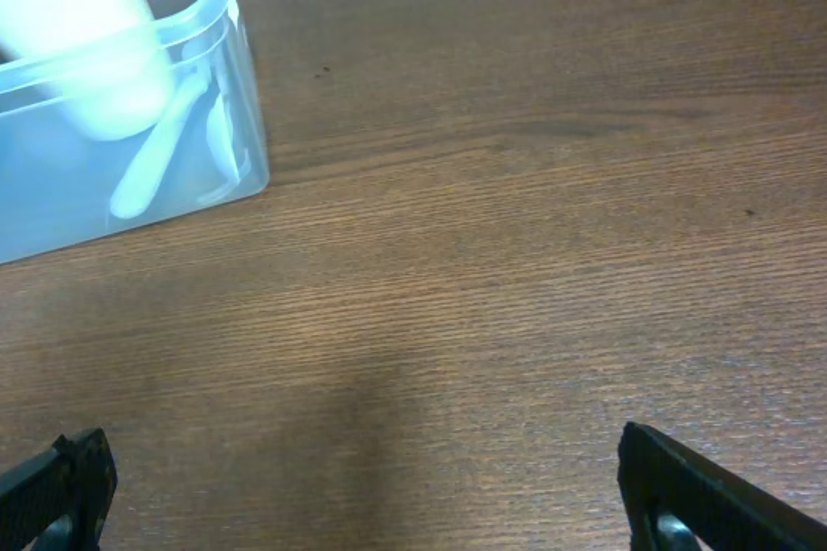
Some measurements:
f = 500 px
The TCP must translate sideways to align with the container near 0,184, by 14.2 cm to the left.
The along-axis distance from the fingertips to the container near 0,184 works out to 12.2 cm.
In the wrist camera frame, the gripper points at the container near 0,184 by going up.
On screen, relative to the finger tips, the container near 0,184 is higher.
